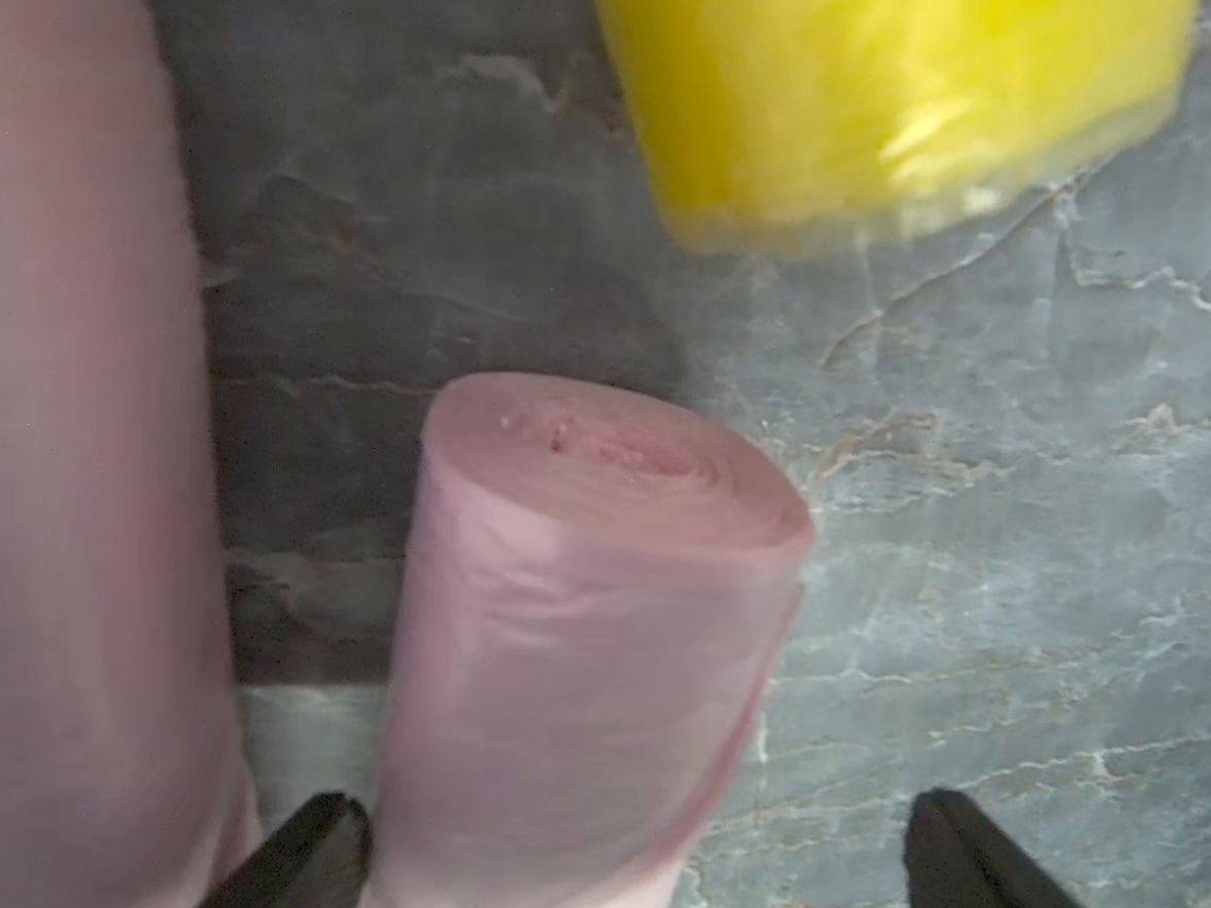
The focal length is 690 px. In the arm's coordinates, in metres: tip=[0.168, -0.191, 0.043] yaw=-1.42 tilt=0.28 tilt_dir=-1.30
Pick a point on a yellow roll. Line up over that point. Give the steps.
Yellow roll: at (887, 25)
Where the gripper would land: (622, 828)
Gap right in the picture ≈ 0.015 m
Gap up in the picture ≈ 0.089 m
Picture right, in the arm's axes = (cos(yaw), sin(yaw)) = (cos(-1.42), sin(-1.42)) = (0.150, -0.989)
Picture up, in the arm's axes = (-sin(yaw), cos(yaw)) = (0.989, 0.150)
Move = gap right · picture right + gap up · picture up = 0.015 · (0.150, -0.989) + 0.089 · (0.989, 0.150) = (0.090, -0.001) m
Target = tip + move = (0.168, -0.191) + (0.090, -0.001) = (0.258, -0.192) m
Length of the move = √(0.090² + (-0.001)²) = 0.090 m
Lined up before moving (within 0.02 m)? 0.090 ≥ 0.02, so no
